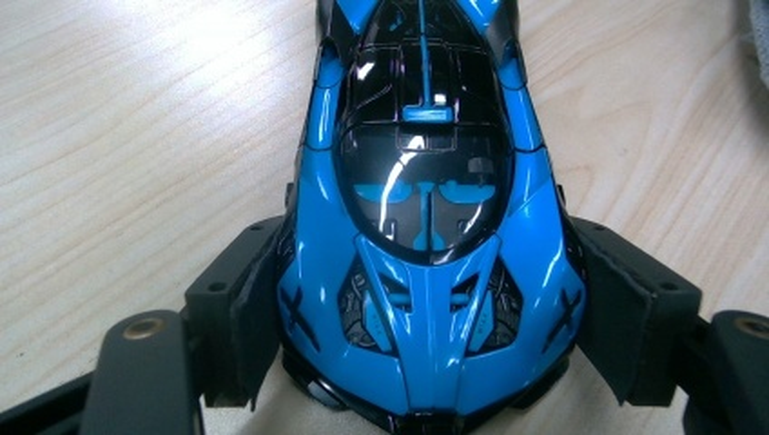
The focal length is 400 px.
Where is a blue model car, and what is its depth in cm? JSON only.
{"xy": [430, 270], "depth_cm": 7.1}
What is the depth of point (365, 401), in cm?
7.1
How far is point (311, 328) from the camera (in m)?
0.074
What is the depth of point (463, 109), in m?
0.081
